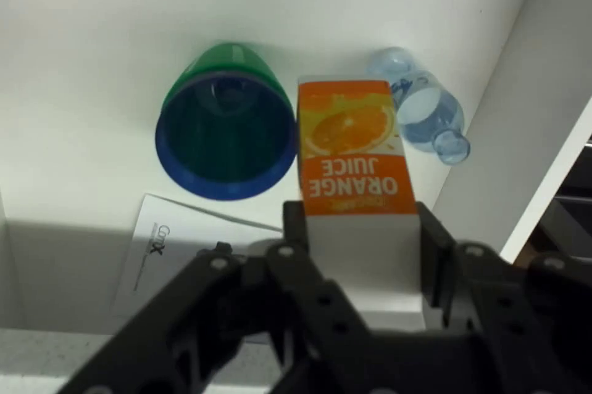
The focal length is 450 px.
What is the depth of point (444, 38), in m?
0.312
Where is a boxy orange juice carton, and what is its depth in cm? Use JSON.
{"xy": [357, 192], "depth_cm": 16.1}
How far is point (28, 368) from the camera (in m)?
0.250
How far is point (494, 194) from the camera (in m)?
0.308
